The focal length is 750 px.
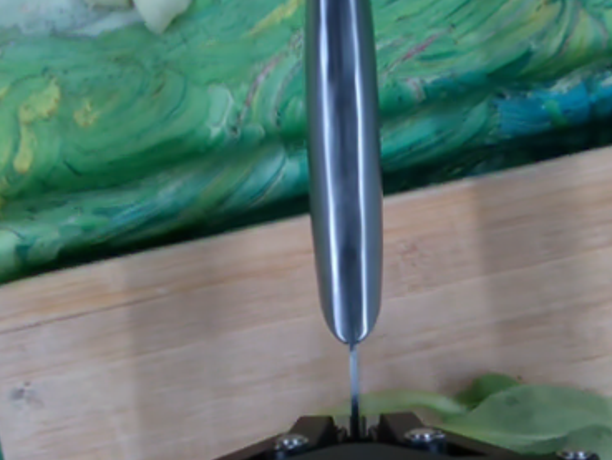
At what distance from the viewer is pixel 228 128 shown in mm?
317

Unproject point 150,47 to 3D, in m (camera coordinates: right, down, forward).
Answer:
(-0.065, -0.077, 0.321)

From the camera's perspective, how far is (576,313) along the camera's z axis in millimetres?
285

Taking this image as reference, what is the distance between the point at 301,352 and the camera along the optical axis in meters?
0.292

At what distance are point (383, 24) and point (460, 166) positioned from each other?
0.070 meters

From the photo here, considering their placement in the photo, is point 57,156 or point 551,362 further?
point 57,156

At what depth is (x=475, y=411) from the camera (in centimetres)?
28.3

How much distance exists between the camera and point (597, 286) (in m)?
0.284

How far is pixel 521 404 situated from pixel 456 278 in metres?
0.054

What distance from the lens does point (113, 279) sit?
11.68 inches

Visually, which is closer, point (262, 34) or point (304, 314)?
point (304, 314)

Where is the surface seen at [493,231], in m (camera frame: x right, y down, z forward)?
(0.073, 0.001, 0.288)

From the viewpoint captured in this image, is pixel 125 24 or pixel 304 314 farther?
pixel 125 24

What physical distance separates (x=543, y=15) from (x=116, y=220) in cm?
19.2

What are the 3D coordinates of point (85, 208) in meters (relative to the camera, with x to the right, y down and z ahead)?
(-0.084, -0.008, 0.293)

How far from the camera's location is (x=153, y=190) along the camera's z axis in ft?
0.957

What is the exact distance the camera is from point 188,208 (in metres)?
0.293

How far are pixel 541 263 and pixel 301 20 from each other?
14.1 centimetres

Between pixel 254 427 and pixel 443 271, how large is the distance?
95 mm

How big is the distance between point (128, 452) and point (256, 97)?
0.150m

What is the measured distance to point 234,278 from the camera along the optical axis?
0.294m
